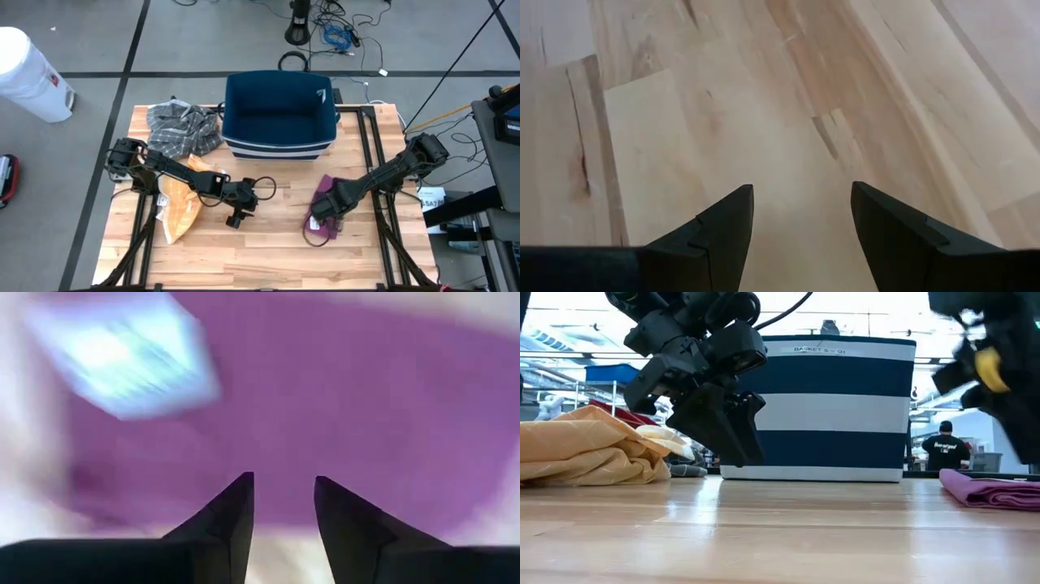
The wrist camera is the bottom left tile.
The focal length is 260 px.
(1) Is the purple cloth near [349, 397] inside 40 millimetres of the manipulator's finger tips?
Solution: no
